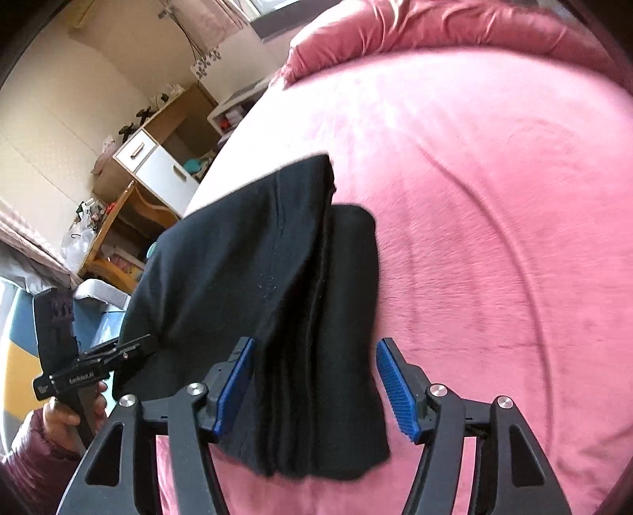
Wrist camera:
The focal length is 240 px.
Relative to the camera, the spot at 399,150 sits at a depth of 23 centimeters.
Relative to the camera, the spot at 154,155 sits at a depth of 111 centimeters.
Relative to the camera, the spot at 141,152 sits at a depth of 103 centimeters.
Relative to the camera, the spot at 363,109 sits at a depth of 32 centimeters.
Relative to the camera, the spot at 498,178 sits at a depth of 16 centimeters.
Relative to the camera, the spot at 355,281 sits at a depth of 16 centimeters.
